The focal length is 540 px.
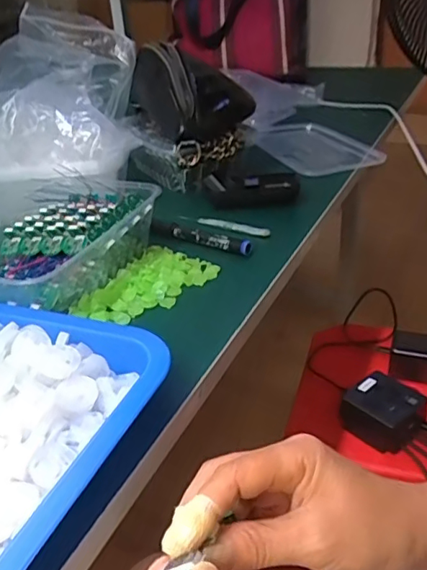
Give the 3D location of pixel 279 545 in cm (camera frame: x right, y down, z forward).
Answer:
(3.2, 12.5, 26.0)

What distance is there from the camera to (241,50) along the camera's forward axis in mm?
1093

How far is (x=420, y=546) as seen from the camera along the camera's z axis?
268mm

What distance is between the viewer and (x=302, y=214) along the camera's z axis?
0.637 m

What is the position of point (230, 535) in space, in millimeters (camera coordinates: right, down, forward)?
(8, 122, 263)

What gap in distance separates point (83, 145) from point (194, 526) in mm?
454

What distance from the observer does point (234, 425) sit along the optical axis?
1.251m

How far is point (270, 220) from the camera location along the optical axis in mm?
597

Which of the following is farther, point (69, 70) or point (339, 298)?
point (339, 298)

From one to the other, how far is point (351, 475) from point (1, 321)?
28.0cm

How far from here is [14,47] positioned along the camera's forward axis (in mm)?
679

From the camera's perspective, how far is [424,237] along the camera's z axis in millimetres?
1787

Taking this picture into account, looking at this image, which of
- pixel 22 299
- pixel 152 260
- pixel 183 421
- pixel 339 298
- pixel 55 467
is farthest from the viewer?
pixel 339 298

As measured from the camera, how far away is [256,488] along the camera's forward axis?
10.48 inches

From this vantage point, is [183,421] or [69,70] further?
[69,70]

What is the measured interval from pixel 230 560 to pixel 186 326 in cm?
22.7

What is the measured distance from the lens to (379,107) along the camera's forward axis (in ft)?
3.075

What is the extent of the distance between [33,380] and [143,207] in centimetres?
23.5

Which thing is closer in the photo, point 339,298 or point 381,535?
point 381,535

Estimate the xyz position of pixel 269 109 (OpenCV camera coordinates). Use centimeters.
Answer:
(8.9, -27.7, 86.3)

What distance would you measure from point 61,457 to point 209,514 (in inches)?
3.90

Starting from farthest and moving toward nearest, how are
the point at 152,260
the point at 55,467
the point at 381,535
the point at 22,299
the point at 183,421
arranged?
the point at 152,260
the point at 22,299
the point at 183,421
the point at 55,467
the point at 381,535

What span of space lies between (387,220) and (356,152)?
1013mm
